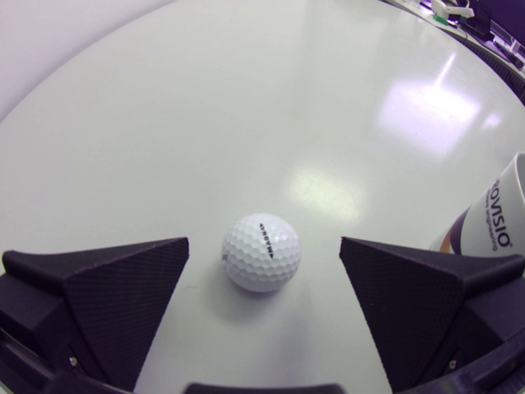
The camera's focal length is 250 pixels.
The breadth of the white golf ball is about 4.1 centimeters.
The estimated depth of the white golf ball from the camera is 11.4 centimeters.
